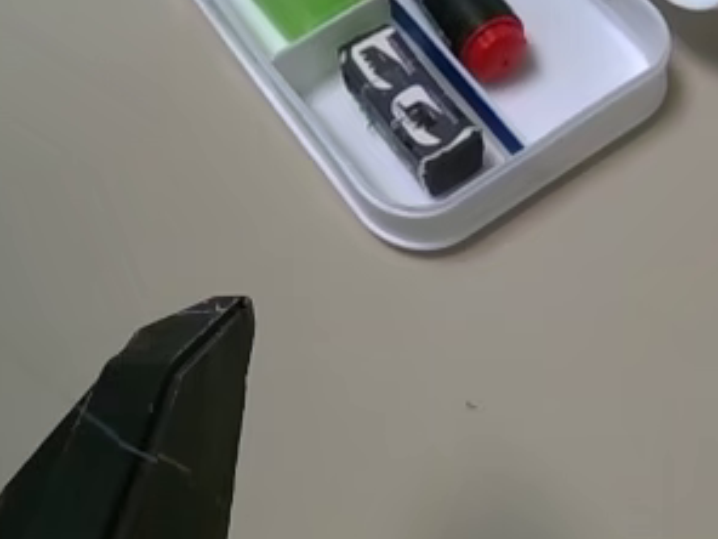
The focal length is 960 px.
What's the depth to the spot at (231, 287)? No need to be exact. Don't use digits.
Answer: Twenty-three centimetres.
If I drew a straight line from the spot at (331, 127) to the spot at (573, 256), how long would it be? No need to be exact. Don't use digits.
Answer: Seven centimetres.
What's the distance from my viewpoint to the spot at (573, 256)? No need to be exact. Don't use digits.
Answer: Twenty-two centimetres.
distance the spot at (476, 345) and the spot at (673, 64)
No need to be exact. Don't use digits.
Answer: Nine centimetres.
Quick one: depth of the spot at (331, 127)? No need to be exact. Don't use digits.
Answer: Twenty-four centimetres.
Say the depth of the spot at (52, 489). No need to be exact. Don't use digits.
Answer: Eight centimetres.
Guess how far the spot at (386, 61) is from the lens. No need to be exact. Don't use digits.
Answer: Twenty-three centimetres.
